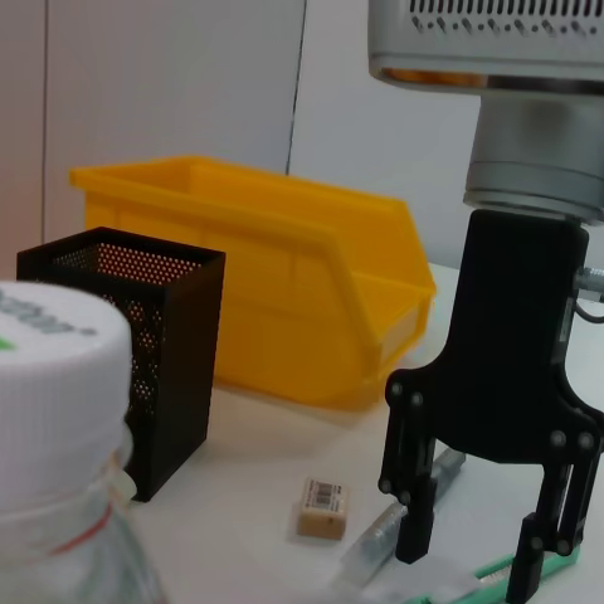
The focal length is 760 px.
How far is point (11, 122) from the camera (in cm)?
54.5
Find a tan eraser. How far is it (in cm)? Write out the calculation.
Pixel: (324, 507)
Endpoints: (318, 538), (329, 484)
Apparent span = sqrt((329 - 318)**2 + (538 - 484)**2) = 55 px
Actual span ~ 2.8 cm
Depth = focal length * actual span / apparent span = 760 * 2.8 / 55 = 38.7 cm
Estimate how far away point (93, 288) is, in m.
0.343
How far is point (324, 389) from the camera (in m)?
0.484
